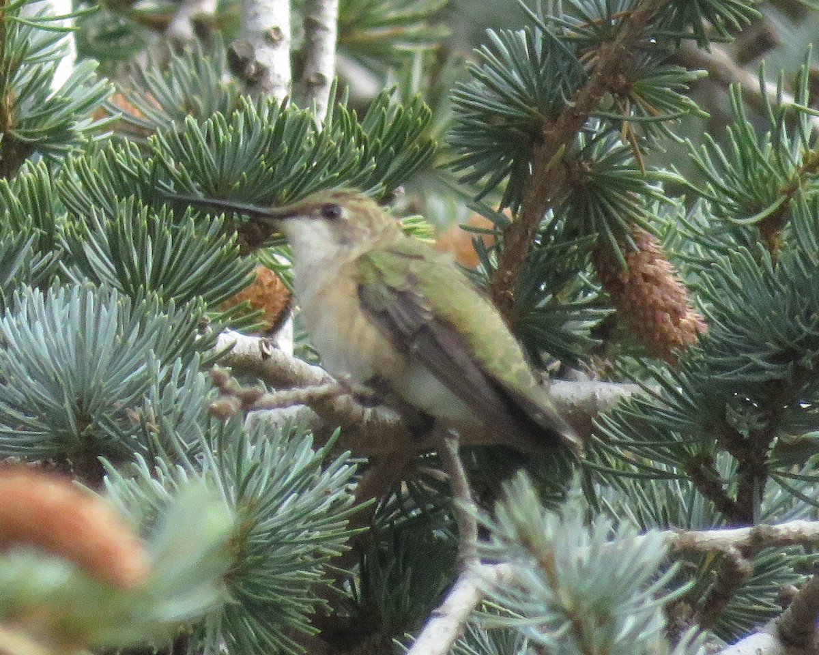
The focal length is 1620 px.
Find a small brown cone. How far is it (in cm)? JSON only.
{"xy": [650, 295], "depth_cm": 25.6}
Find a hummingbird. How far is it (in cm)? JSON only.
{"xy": [406, 320], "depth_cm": 28.3}
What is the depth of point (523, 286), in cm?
25.9
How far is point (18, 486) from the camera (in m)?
0.140
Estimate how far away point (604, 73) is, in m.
0.239
